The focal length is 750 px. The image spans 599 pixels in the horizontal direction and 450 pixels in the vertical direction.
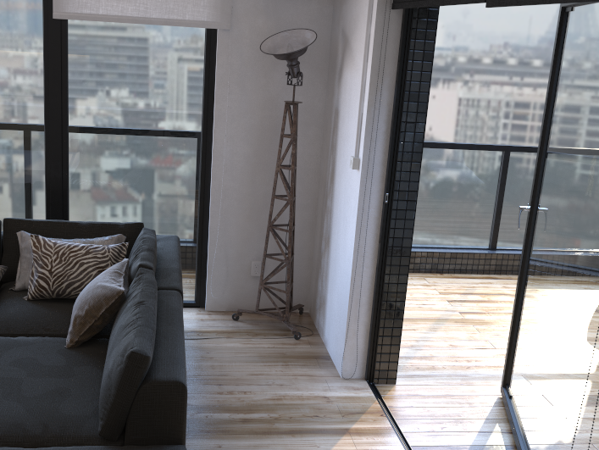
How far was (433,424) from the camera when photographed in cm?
375

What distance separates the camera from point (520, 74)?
39764mm

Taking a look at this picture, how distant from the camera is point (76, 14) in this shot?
169 inches

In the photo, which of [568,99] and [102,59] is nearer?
[568,99]

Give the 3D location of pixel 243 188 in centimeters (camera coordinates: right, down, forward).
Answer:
(-35, -23, 474)

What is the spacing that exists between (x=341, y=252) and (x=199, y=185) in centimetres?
113

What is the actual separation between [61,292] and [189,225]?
1.21 metres

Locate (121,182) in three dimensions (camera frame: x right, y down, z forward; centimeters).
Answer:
(-112, -27, 468)

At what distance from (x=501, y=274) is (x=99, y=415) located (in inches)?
172

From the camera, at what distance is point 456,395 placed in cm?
408

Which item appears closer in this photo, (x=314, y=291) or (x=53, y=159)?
(x=53, y=159)

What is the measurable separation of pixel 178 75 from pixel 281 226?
3.68 ft

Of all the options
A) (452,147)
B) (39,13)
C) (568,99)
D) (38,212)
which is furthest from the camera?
(452,147)

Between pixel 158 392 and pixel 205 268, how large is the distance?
2.29m

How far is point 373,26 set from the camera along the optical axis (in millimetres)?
3669

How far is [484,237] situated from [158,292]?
11.8 ft

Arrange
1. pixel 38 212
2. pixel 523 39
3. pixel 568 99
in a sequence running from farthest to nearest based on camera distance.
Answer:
pixel 523 39 > pixel 38 212 > pixel 568 99

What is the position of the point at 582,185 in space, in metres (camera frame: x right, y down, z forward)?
(1.09, -0.15, 2.97)

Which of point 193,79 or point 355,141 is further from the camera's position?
point 193,79

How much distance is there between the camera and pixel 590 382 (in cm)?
260

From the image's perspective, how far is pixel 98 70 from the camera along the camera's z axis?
4.49 metres

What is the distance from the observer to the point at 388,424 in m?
3.64

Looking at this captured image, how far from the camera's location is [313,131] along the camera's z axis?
15.5 ft
